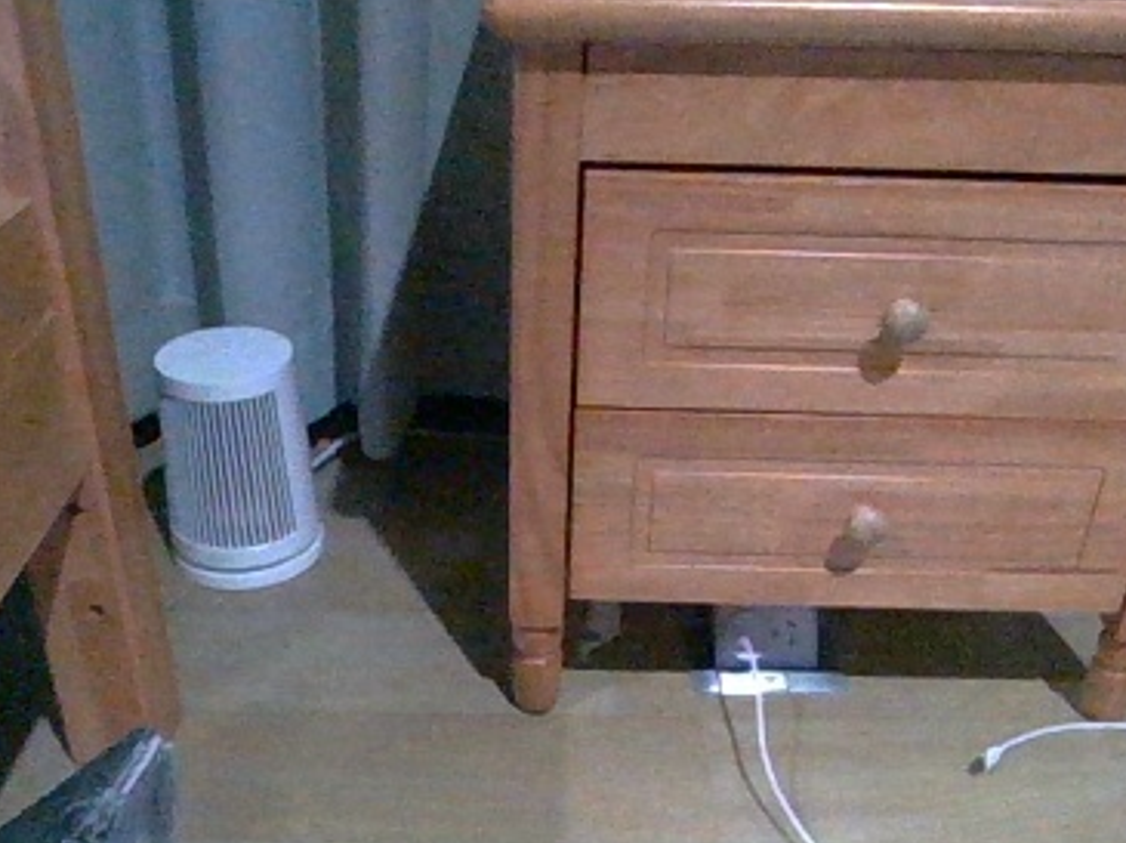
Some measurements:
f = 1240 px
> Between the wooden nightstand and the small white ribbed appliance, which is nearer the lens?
the wooden nightstand
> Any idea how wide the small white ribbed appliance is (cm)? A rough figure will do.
about 11 centimeters
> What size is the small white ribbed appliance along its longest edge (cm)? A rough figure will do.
about 22 centimeters
